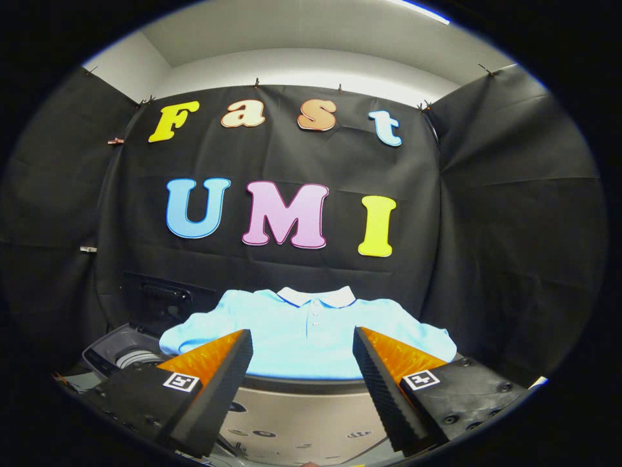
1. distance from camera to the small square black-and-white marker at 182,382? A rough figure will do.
5 centimeters
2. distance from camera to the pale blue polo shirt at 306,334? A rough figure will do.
27 centimeters
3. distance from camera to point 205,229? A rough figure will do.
84 centimeters
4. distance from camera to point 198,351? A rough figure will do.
9 centimeters
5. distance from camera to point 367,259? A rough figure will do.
88 centimeters
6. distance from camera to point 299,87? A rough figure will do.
91 centimeters
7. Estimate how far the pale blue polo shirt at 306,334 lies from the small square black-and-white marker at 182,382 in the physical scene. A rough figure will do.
25 centimeters
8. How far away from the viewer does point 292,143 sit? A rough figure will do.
90 centimeters
